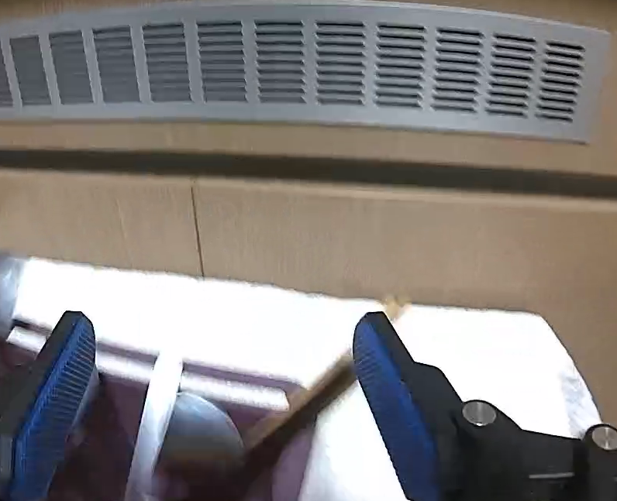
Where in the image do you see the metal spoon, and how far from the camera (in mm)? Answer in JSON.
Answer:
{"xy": [202, 435], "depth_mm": 179}

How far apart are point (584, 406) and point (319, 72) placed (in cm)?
37.7

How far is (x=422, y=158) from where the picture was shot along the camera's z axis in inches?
12.31

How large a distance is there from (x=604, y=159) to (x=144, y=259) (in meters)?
0.380

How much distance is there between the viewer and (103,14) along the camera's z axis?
0.265 meters

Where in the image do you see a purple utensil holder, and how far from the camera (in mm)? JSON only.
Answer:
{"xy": [286, 488], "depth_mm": 158}

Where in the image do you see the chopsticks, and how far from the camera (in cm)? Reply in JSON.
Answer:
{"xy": [309, 397], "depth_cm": 17.5}

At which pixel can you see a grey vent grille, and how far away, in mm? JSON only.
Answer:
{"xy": [248, 70], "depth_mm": 286}

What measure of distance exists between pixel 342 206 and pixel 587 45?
210 millimetres

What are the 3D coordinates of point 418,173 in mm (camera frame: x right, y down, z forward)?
(79, -53, 333)

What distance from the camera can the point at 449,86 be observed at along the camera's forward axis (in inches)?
11.09

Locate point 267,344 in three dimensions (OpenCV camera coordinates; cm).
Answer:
(-2.9, 7.0, 34.9)

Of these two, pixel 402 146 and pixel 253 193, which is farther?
pixel 253 193

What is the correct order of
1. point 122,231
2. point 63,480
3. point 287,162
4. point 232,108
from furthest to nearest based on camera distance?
point 122,231, point 287,162, point 232,108, point 63,480

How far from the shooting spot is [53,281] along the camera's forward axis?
0.383 m

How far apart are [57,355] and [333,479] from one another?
0.715 ft

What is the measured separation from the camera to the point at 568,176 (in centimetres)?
31.8

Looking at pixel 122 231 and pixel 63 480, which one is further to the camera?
pixel 122 231

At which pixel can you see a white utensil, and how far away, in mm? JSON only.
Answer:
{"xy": [156, 401], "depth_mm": 186}

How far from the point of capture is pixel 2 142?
1.079ft

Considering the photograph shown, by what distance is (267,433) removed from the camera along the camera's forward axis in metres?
0.179

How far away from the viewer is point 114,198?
1.174 ft
